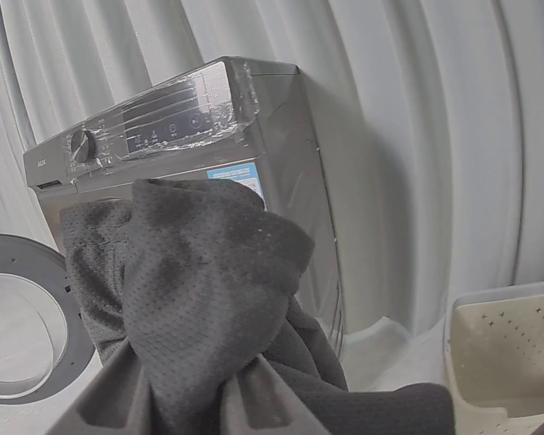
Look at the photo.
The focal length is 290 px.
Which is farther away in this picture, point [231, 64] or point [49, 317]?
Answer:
point [49, 317]
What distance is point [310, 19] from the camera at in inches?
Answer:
23.4
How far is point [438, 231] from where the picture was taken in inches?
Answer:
30.0
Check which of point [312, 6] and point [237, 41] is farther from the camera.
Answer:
point [237, 41]
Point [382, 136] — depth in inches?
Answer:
28.0
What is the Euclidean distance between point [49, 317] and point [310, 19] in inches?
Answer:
36.5
